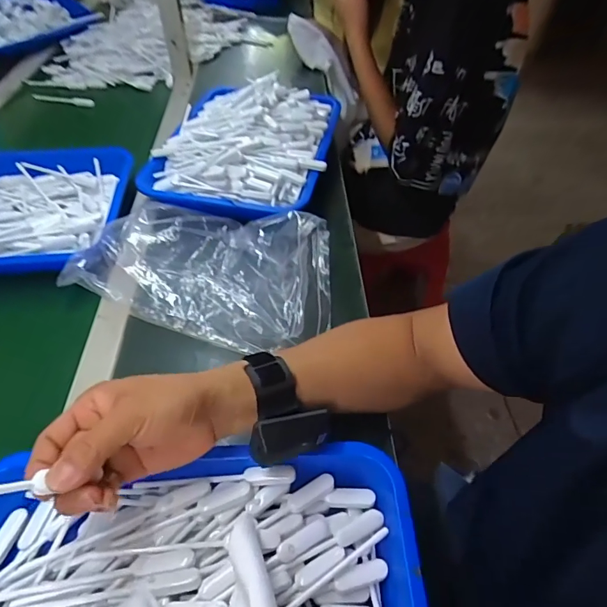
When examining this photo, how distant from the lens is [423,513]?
113.9 centimetres

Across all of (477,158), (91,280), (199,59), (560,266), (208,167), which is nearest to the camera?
(560,266)

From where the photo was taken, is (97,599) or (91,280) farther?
(91,280)

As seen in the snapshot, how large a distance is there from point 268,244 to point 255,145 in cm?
20.2

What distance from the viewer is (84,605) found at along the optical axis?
0.984 feet

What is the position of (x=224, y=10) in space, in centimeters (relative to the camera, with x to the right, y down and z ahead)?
(-22.9, -85.0, 122.2)

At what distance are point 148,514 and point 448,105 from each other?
2.528ft

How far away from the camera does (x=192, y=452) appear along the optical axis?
33.5 cm

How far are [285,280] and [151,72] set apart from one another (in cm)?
69.6

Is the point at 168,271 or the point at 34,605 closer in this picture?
the point at 34,605

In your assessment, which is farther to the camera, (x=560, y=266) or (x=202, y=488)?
(x=202, y=488)

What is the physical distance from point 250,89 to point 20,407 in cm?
59.7

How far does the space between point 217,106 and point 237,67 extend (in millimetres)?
341

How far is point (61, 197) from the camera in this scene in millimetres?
643

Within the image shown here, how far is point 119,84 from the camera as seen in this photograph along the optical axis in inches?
36.13

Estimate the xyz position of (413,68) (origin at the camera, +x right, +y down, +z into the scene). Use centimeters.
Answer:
(19.6, -41.8, 75.1)

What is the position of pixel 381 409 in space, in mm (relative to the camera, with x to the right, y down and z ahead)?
(77, 104, 416)

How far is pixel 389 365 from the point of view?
389 mm

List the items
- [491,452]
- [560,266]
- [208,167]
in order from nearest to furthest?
[560,266] → [208,167] → [491,452]

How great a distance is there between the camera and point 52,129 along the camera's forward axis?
90.7 centimetres

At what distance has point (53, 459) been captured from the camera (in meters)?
0.295

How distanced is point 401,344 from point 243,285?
23.7cm

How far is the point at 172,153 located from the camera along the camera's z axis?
0.653 metres
